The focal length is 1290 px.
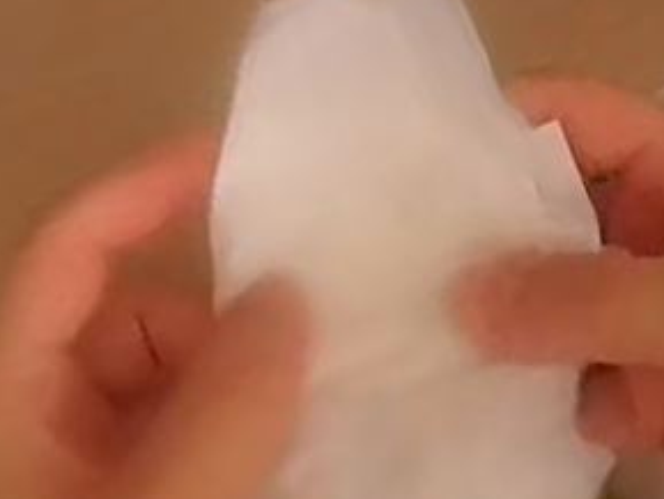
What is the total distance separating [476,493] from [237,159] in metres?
0.073

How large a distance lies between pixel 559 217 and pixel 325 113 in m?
0.052

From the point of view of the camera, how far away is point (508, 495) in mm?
227

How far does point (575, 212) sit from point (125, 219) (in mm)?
86

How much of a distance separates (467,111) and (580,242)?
3.7cm

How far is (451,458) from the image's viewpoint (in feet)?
0.747

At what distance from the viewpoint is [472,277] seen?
0.242 meters

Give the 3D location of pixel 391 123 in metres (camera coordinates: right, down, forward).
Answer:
(0.011, -0.023, 0.232)

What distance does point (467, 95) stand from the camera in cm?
23.5

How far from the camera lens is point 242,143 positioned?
0.230 m

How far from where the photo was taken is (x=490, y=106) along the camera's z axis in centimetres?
23.7

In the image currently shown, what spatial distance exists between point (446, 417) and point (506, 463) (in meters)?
0.014

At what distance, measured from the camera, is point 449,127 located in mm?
234

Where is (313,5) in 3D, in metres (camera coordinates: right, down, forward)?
(-0.003, -0.043, 0.226)

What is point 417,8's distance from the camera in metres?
0.231

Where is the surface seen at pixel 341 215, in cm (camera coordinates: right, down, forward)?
(0.2, -0.6, 23.6)

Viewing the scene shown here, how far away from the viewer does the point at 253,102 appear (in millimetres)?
228
